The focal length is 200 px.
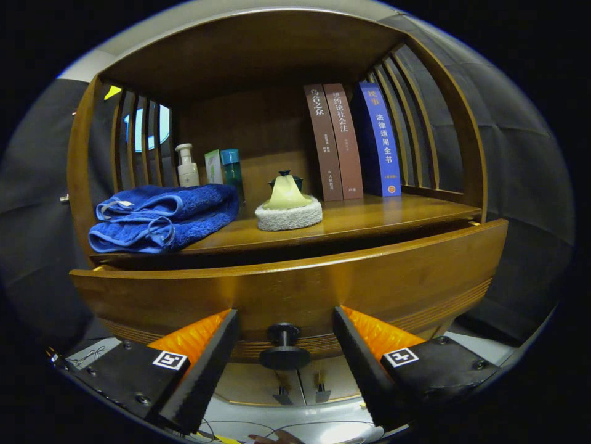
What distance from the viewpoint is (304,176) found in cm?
50.0

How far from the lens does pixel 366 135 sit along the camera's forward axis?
332mm

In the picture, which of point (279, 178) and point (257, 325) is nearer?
point (257, 325)

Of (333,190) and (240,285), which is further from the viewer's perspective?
(333,190)

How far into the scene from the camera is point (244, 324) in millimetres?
130

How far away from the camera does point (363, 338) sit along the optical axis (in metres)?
0.088

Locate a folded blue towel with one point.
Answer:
(161, 217)

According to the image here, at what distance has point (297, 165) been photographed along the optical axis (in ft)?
1.619

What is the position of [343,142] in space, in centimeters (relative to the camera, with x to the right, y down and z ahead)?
(8.6, -16.1, 32.3)

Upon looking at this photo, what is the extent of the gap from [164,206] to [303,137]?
0.403 meters

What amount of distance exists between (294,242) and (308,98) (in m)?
0.307

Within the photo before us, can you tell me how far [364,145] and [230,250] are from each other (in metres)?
0.335

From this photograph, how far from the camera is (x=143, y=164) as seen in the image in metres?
0.312

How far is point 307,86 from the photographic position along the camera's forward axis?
29.7 cm

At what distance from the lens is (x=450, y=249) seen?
129 mm

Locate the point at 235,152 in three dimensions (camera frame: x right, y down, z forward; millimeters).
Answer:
(-120, -163, 375)

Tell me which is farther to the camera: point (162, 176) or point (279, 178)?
point (162, 176)

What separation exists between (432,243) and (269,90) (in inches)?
22.00
